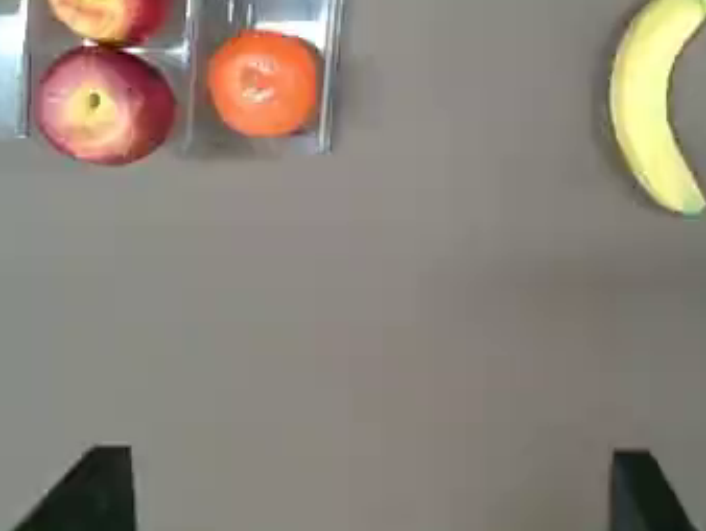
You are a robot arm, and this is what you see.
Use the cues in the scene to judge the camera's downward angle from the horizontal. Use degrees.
about 75 deg
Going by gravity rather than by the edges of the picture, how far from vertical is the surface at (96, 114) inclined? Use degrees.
about 81 deg
